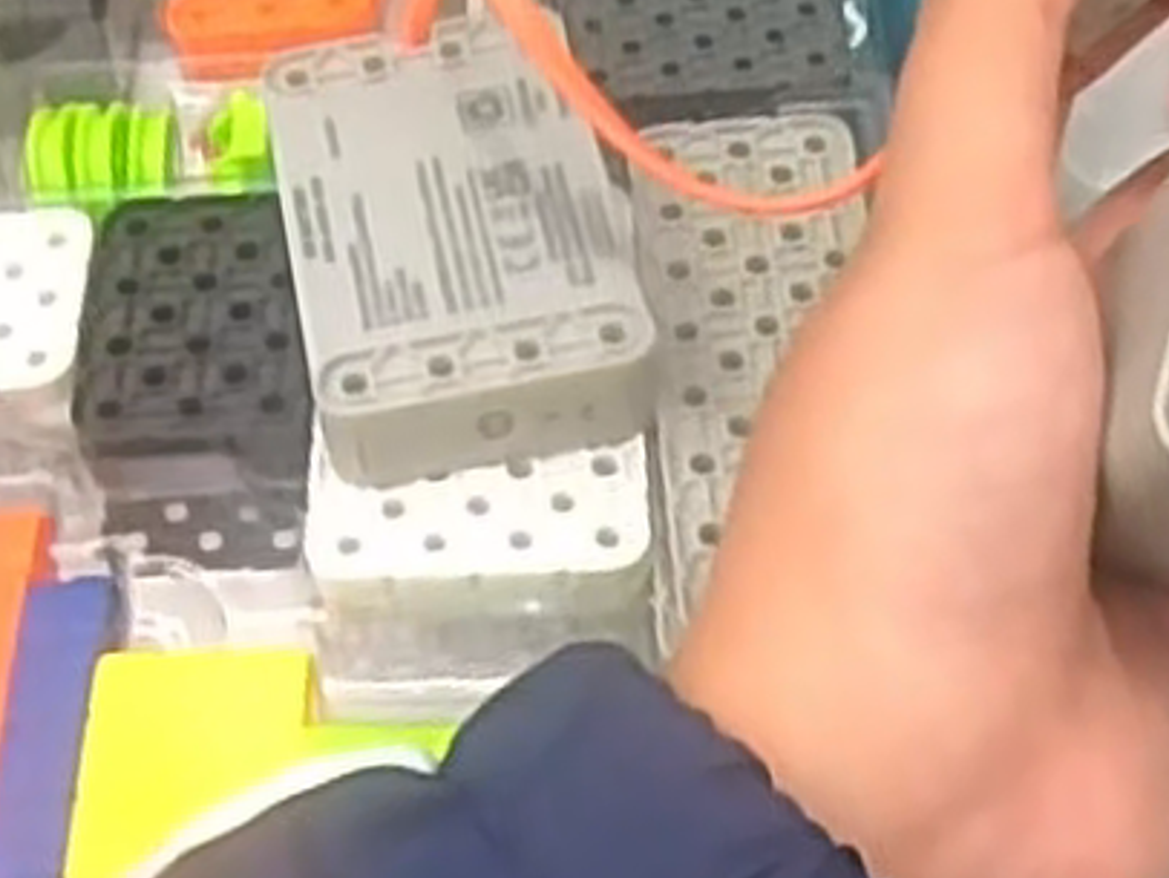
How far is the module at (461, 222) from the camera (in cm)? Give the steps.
Edge pixels: (463, 23), (549, 457)
Physical span: about 6.9 cm
Apparent span = sqrt((549 - 463)^2 + (457 - 23)^2) = 442 px
Focal length: about 2050 px
Depth = focal length * physical span / apparent span = 2050 * 6.9 / 442 = 32.0 cm
